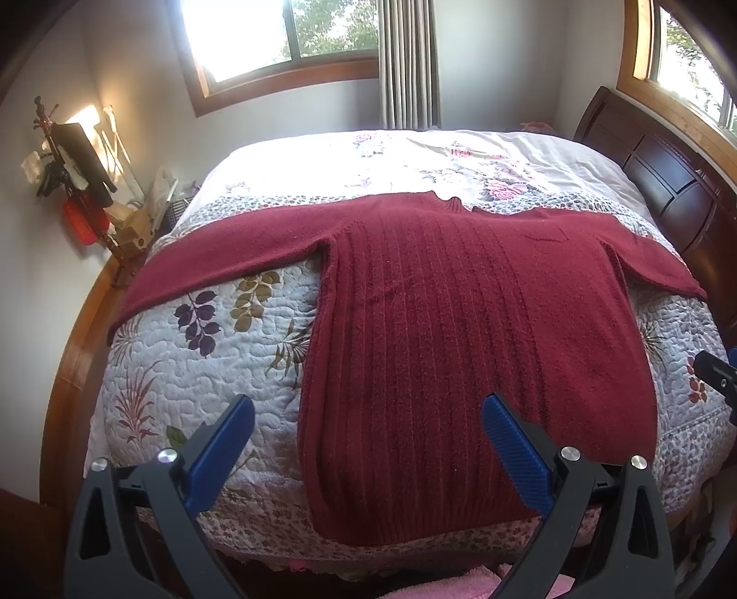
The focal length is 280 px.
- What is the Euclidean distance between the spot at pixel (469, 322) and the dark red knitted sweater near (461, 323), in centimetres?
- 0.8 centimetres
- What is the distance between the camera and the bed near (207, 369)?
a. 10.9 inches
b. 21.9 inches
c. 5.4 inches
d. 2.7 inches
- a
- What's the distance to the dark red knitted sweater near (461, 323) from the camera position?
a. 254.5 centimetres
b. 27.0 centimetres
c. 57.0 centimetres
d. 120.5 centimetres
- b
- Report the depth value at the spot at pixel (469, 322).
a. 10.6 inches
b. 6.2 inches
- a
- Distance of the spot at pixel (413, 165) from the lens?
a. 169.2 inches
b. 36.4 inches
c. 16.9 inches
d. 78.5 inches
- b
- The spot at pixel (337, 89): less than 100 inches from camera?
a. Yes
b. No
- a
